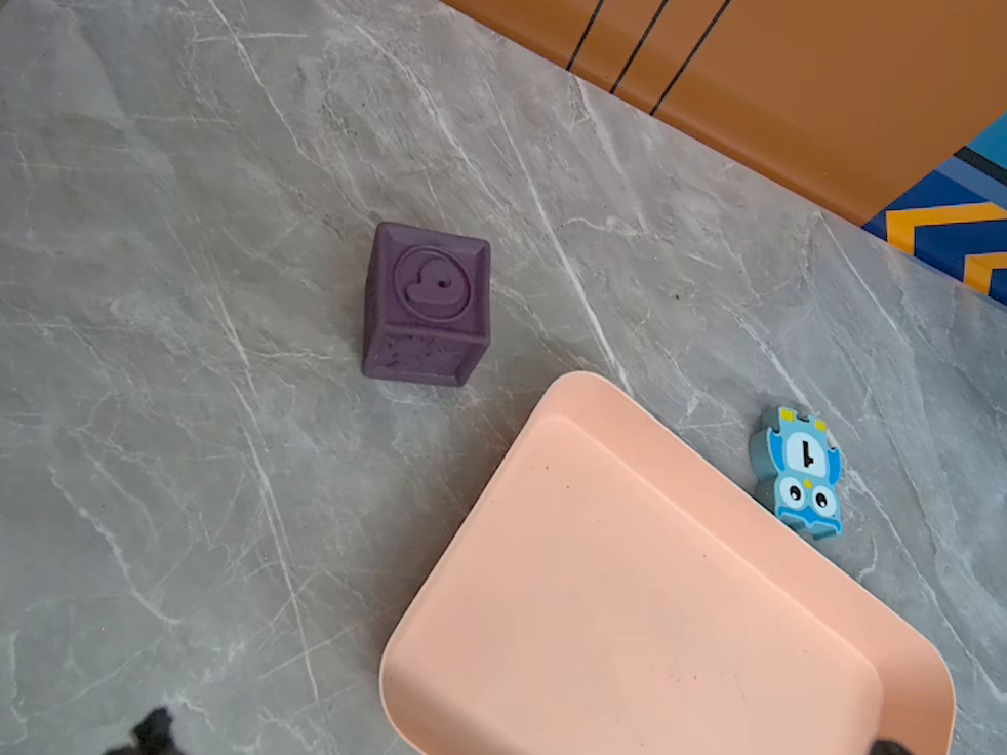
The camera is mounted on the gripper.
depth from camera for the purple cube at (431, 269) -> 33.0 cm
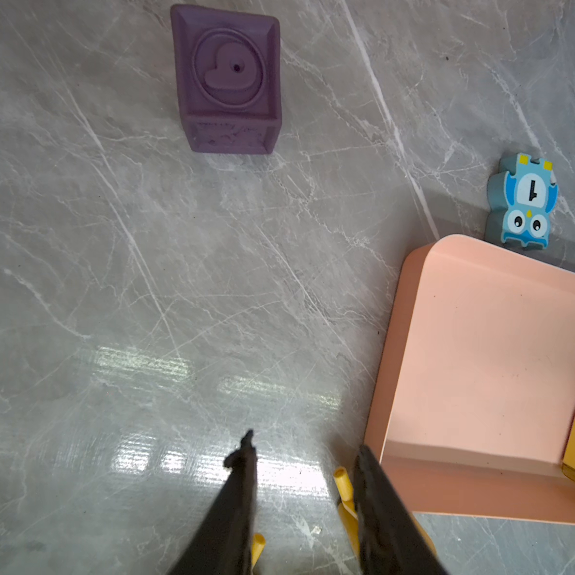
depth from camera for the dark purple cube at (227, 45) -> 17.4 cm
